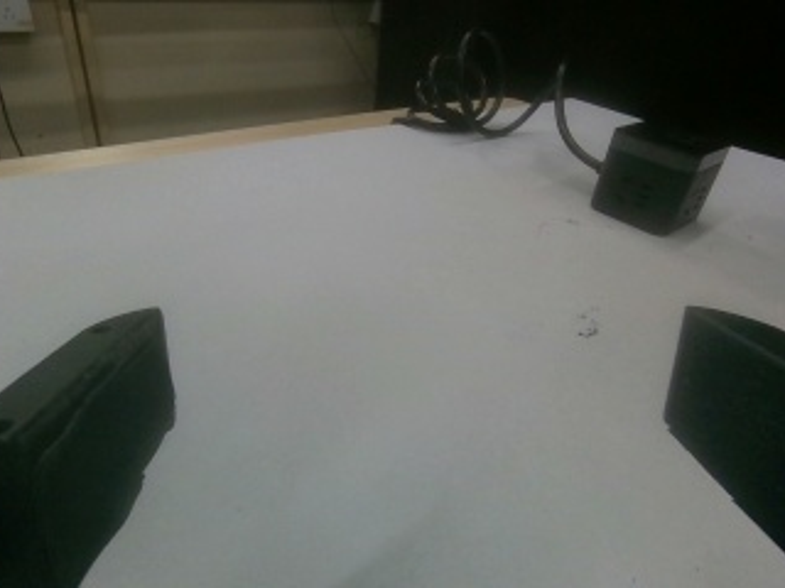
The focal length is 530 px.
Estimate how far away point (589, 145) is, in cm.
51.4
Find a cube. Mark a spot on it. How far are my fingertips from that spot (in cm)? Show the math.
Where the fingertips would meet: at (411, 329), depth ≈ 11.4 cm
Cube: at (658, 180), depth ≈ 34.0 cm
Ahead = object depth - fingertip depth = 34.0 - 11.4 = 22.6 cm
Right of the fingertips ≈ 17.8 cm
Down from the fingertips ≈ -8.1 cm
Distance = √(ahead² + right² + down²) = √(22.6² + 17.8² + (-8.1)²) = 29.9 cm
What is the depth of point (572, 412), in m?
0.212
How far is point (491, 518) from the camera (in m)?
0.169
